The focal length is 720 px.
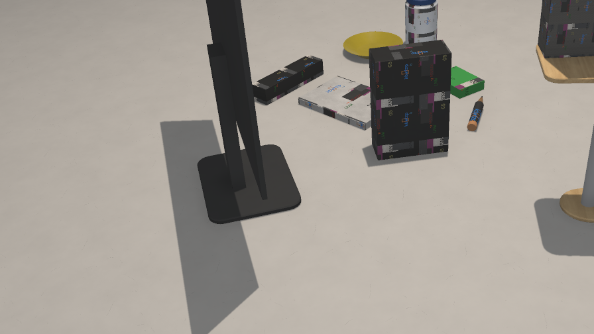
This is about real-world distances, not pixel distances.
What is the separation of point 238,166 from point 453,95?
54.6cm

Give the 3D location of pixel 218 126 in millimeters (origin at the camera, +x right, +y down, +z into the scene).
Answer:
(-170, -88, 1549)

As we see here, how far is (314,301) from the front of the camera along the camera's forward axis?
3.549ft

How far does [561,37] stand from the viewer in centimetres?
105.7

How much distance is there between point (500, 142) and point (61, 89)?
3.460 feet

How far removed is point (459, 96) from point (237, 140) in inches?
21.65

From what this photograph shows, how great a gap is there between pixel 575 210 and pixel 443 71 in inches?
13.07

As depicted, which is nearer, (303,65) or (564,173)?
(564,173)

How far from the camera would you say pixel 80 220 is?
4.287ft

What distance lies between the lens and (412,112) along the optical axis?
133.4cm

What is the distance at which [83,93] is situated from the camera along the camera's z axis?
1.740 meters

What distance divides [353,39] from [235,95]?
2.359ft

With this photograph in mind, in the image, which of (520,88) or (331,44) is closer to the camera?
(520,88)

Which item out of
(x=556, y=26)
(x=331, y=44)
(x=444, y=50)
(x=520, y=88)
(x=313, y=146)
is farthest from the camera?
(x=331, y=44)

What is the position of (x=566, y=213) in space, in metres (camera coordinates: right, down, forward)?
(0.451, 0.078, 1.198)

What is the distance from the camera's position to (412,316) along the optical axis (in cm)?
104.0

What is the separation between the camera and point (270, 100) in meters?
1.610

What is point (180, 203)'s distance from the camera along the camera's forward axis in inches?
52.07

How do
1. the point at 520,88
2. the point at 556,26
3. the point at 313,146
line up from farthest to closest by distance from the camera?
the point at 520,88 > the point at 313,146 > the point at 556,26

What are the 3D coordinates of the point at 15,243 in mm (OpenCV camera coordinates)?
(-498, 135, 1266)

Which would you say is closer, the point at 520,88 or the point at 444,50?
the point at 444,50

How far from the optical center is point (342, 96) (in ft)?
5.182

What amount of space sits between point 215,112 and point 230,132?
35.5 cm
